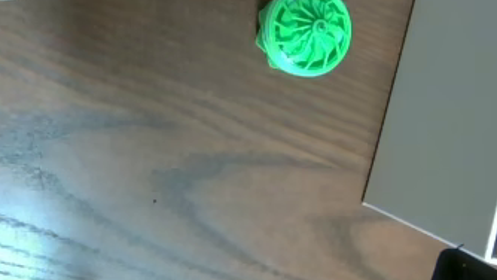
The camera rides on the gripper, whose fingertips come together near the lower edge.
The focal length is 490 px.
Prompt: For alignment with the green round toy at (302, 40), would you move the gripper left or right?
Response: Right

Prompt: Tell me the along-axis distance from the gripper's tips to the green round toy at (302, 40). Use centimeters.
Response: Around 18.2 cm

